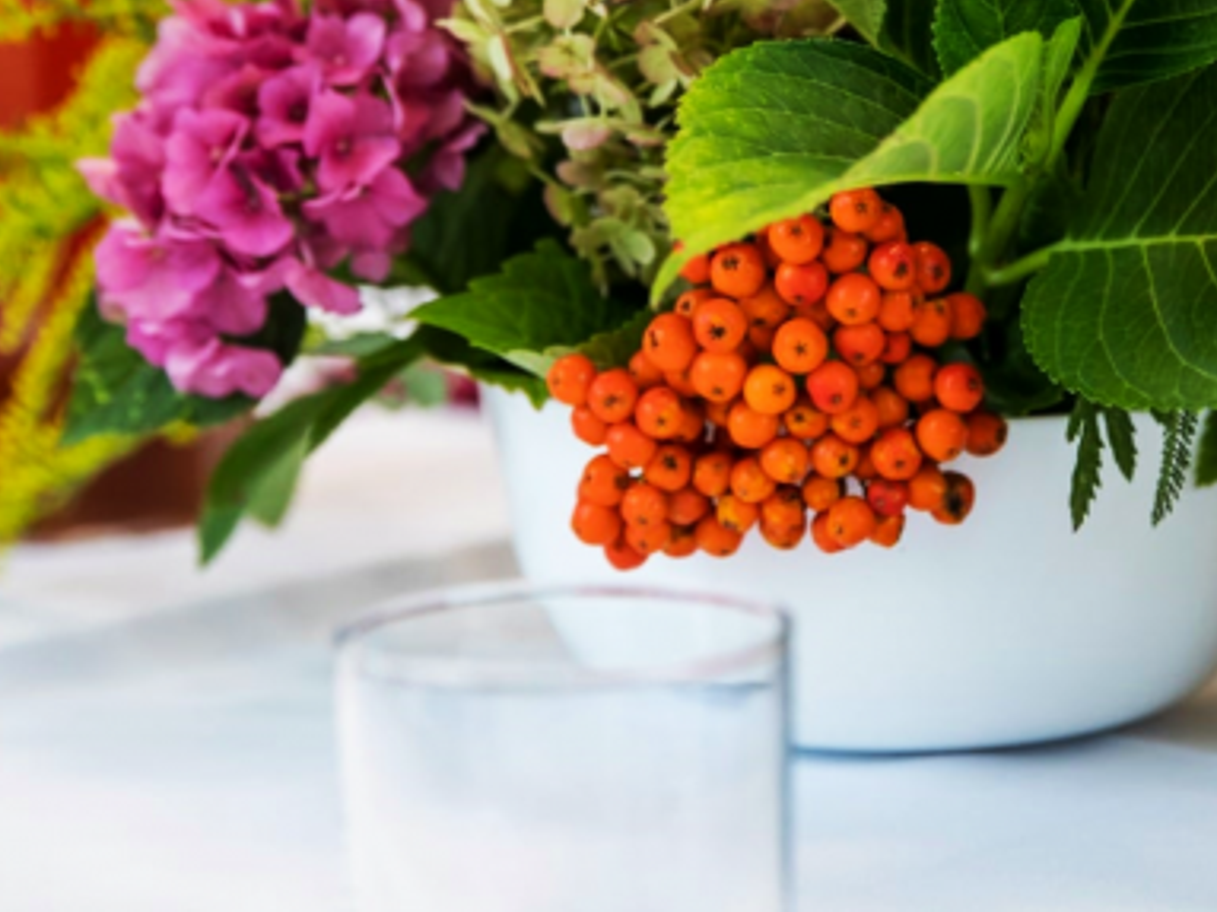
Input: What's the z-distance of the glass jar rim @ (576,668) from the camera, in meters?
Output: 0.55 meters.
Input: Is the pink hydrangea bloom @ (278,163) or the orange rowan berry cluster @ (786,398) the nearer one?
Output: The orange rowan berry cluster.
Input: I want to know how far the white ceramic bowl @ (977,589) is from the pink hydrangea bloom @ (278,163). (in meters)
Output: 0.19 meters.
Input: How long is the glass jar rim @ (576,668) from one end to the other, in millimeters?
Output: 75 millimeters.
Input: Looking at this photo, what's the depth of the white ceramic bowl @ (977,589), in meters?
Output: 0.73 meters.
